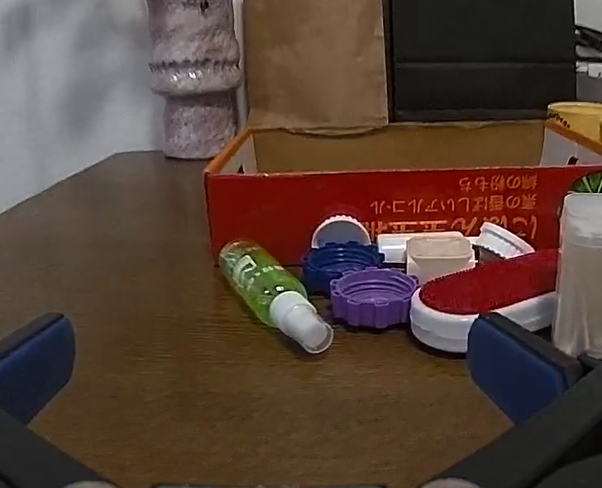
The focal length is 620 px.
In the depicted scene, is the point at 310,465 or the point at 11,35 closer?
the point at 310,465

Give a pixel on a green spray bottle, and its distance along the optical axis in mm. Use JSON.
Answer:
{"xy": [273, 293], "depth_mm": 351}

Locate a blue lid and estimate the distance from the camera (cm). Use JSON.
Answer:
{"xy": [341, 262], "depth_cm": 40.2}

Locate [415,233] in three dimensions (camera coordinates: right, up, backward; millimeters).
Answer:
(82, 7, -437)

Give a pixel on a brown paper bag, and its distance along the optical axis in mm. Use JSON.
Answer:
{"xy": [314, 49], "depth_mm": 832}

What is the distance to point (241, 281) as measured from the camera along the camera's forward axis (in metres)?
0.378

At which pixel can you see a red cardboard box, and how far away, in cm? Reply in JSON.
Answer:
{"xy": [422, 190], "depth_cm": 42.5}

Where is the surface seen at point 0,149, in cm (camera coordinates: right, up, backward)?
(-54.3, 16.1, -101.4)

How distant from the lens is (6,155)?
3.335ft

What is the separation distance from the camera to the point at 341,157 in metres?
0.647

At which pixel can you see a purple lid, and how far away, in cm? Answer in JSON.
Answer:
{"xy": [372, 297], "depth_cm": 34.9}

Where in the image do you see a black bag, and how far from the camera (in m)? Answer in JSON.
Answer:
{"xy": [480, 21], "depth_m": 0.751}

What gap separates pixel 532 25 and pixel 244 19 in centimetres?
41.7

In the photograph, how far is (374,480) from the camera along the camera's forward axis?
23.4 cm

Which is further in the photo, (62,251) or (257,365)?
(62,251)

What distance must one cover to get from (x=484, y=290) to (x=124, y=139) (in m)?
0.785

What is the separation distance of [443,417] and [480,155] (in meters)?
0.426

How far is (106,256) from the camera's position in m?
0.483

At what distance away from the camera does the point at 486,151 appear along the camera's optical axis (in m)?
0.635

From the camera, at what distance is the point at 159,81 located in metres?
0.819

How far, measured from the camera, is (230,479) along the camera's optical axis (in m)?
0.237

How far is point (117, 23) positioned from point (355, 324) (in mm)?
768

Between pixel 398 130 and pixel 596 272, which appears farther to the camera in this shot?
pixel 398 130
